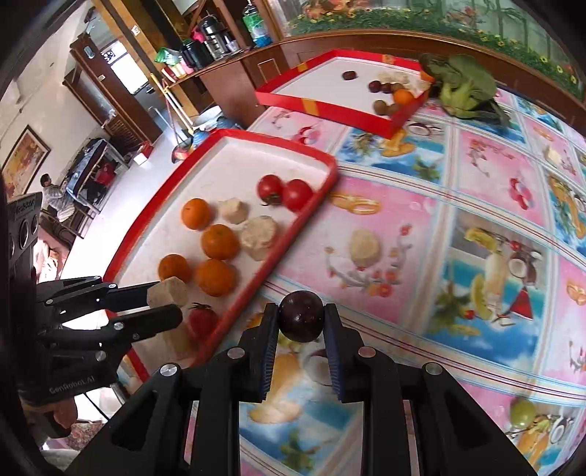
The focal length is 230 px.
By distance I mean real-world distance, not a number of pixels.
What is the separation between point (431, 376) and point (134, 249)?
34.6cm

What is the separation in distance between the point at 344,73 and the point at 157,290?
17.16 inches

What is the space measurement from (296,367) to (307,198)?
0.15 m

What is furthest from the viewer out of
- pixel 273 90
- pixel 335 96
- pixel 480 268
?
pixel 273 90

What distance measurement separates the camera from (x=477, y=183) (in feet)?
0.59

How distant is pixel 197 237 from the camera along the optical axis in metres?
0.24

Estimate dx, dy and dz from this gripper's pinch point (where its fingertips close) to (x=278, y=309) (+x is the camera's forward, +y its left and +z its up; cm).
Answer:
(-1.0, 1.2, 0.5)

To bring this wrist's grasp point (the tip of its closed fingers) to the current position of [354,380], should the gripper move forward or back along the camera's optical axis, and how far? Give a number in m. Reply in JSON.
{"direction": "back", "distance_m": 0.060}

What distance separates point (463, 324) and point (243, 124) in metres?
1.75

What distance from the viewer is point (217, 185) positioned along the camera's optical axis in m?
0.27

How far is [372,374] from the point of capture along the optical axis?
6.7 cm

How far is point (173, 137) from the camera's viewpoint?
7.844 feet

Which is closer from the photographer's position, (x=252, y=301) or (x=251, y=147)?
(x=252, y=301)

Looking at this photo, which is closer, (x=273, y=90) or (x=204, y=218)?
(x=204, y=218)

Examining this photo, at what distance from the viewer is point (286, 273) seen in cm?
20.4

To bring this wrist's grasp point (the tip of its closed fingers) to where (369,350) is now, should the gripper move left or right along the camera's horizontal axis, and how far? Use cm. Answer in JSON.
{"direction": "right", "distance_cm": 2.6}

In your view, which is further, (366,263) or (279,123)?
(279,123)

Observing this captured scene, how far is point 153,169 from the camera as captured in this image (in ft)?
6.99

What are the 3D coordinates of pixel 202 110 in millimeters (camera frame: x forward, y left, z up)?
(1618, 876, 1292)

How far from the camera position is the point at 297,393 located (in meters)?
0.15

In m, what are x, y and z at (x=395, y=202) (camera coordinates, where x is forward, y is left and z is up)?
(0.201, -0.094, 0.048)

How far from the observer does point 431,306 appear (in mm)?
154

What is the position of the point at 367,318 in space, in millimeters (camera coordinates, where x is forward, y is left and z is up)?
(166, -54, -52)

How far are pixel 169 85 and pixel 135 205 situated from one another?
4.271ft

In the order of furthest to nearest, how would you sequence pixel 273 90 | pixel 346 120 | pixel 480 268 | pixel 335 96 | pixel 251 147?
1. pixel 273 90
2. pixel 335 96
3. pixel 251 147
4. pixel 346 120
5. pixel 480 268

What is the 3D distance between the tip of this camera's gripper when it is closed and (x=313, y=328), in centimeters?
2.0

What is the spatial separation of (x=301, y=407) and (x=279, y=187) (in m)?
0.20
